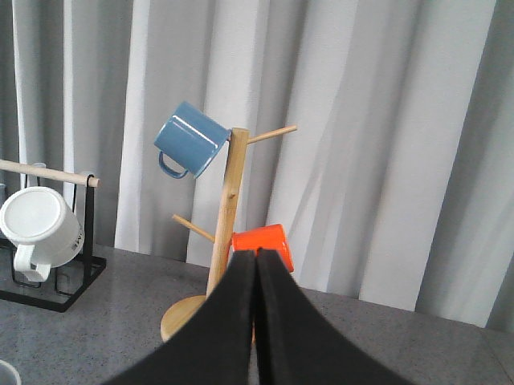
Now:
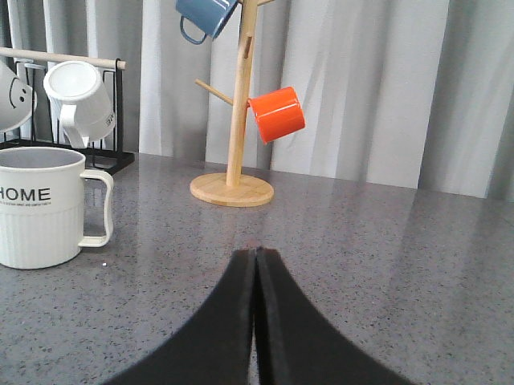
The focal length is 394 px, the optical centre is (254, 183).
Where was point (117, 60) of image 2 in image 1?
[89, 177]
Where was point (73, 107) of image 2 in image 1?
[31, 247]
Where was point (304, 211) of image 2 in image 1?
hidden
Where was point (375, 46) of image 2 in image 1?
[376, 161]
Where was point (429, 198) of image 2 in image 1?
[426, 332]
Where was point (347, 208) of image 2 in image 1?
hidden
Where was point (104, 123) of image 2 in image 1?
[69, 249]
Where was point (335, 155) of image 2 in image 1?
[327, 268]
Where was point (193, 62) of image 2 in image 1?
hidden
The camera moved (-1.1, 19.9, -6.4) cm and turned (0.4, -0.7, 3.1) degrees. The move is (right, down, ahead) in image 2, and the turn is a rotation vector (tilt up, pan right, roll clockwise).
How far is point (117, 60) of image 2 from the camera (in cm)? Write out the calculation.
In image 1: (89, 177)
Lens distortion: small
With the camera's turn undone = (89, 177) rotated by (-0.4, 0.7, -3.1) degrees = (95, 189)
Disparity in y = 189 − 60 = 129 px
Pixels from centre = 189 − 183 = 6 px
Depth = (focal length × move down − pixels from centre × move ahead) / disparity = (394 × 19.9 − 6 × (-6.4)) / 129 = (7840.6 − (-38.4)) / 129 = 7879 / 129 = 61.1 cm
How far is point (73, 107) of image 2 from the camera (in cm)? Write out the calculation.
In image 1: (31, 247)
Lens distortion: small
With the camera's turn undone = (31, 247) rotated by (-0.4, 0.7, -3.1) degrees = (41, 261)
Disparity in y = 261 − 107 = 154 px
Pixels from centre = 261 − 183 = 78 px
Depth = (focal length × move down − pixels from centre × move ahead) / disparity = (394 × 19.9 − 78 × (-6.4)) / 154 = (7840.6 − (-499.2)) / 154 = 8339.8 / 154 = 54.2 cm
